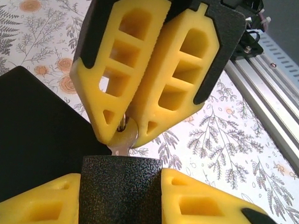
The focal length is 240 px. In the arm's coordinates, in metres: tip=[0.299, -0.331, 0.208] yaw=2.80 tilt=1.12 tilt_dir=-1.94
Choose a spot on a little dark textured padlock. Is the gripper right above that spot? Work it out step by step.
Little dark textured padlock: pixel (122, 179)
Spot straight below the gripper: (119, 184)
Error right in the image ≈ 0.000 m
Error up in the image ≈ -0.001 m
Image right, in the arm's axes = (cos(yaw), sin(yaw)) = (cos(2.80), sin(2.80)) = (-0.942, 0.335)
Image up, in the arm's axes = (-sin(yaw), cos(yaw)) = (-0.335, -0.942)
Move = error right × image right + error up × image up = 0.000 × (-0.942, 0.335) + (-0.001) × (-0.335, -0.942) = (0.000, 0.001) m
Goal = tip + move = (0.299, -0.331) + (0.000, 0.001) = (0.299, -0.330) m
Length of the move = √(0.000² + 0.001²) = 0.001 m
Lined up (within 0.02 m)? 0.001 < 0.02, so yes
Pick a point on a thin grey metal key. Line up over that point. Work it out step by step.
Thin grey metal key: pixel (124, 140)
Spot straight below the gripper: (119, 184)
Error right in the image ≈ 0.002 m
Error up in the image ≈ 0.018 m
Image right, in the arm's axes = (cos(yaw), sin(yaw)) = (cos(2.80), sin(2.80)) = (-0.942, 0.335)
Image up, in the arm's axes = (-sin(yaw), cos(yaw)) = (-0.335, -0.942)
Move = error right × image right + error up × image up = 0.002 × (-0.942, 0.335) + 0.018 × (-0.335, -0.942) = (-0.008, -0.016) m
Goal = tip + move = (0.299, -0.331) + (-0.008, -0.016) = (0.291, -0.347) m
Length of the move = √((-0.008)² + (-0.016)²) = 0.018 m
Already lined up (within 0.02 m)? 0.018 < 0.02, so yes
